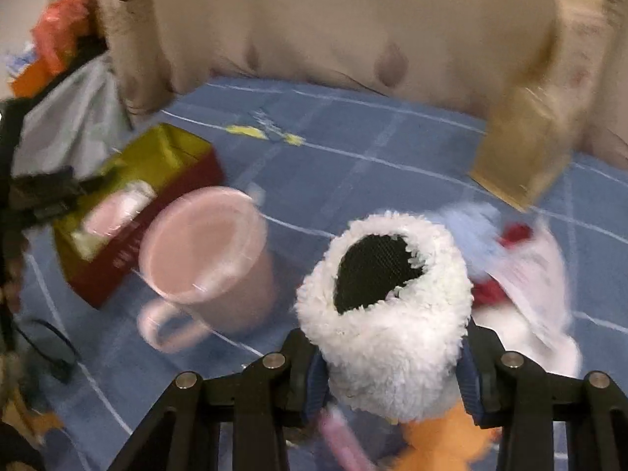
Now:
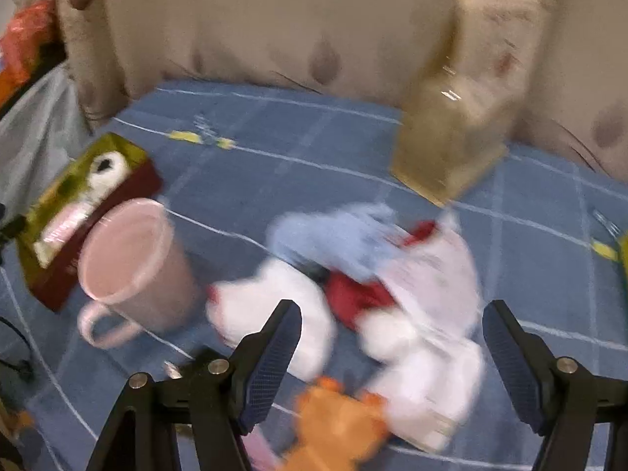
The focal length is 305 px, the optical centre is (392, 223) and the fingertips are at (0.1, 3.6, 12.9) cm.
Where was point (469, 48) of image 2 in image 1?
[561, 60]
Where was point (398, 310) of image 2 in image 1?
[509, 307]
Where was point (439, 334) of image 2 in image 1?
[544, 331]
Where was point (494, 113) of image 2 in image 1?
[571, 123]
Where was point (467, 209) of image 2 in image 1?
[544, 213]
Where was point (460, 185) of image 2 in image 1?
[538, 191]
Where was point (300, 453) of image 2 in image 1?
[414, 459]
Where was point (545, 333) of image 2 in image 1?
[617, 331]
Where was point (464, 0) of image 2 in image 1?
[562, 15]
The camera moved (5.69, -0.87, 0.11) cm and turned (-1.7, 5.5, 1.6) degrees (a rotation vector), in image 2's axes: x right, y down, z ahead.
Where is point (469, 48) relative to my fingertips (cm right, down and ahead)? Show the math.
In image 1: (561, 60)
Lens distortion: too large to triangulate
Depth by eye: about 20.3 cm
Right of the camera: about 6.0 cm
Down from the camera: about -13.7 cm
Offset = (right, down, depth) - fingertips = (6.0, -13.7, 20.3) - (0.1, 3.6, 12.9) = (5.9, -17.3, 7.4) cm
Between the fingers? no
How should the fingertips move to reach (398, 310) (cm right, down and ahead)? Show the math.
In image 1: (509, 307)
Lens distortion: too large to triangulate
Depth by eye: about 19.4 cm
Right of the camera: about 0.4 cm
Down from the camera: about 5.7 cm
Offset = (right, down, depth) - fingertips = (0.4, 5.7, 19.4) - (0.1, 3.6, 12.9) = (0.3, 2.1, 6.5) cm
Between the fingers? no
